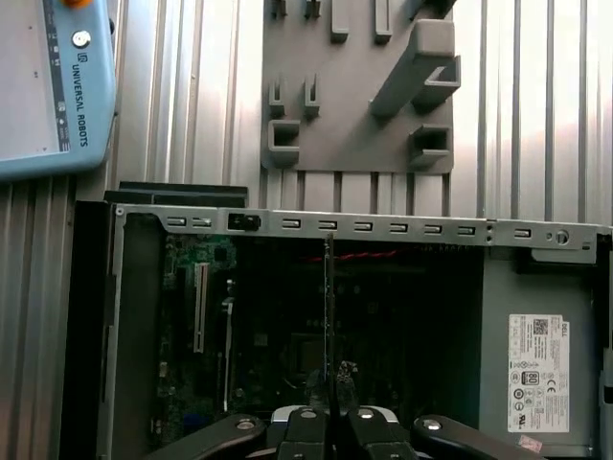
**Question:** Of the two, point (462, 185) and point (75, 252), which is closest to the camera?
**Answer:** I'd say point (75, 252).

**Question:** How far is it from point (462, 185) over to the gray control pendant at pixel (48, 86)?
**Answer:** They're about 43 centimetres apart.

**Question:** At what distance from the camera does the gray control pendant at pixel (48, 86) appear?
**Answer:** That's 36 centimetres.

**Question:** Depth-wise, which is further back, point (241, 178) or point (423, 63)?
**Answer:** Point (241, 178) is the more distant one.

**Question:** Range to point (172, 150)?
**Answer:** Roughly 40 centimetres.

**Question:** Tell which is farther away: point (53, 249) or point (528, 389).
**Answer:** Probably point (53, 249).

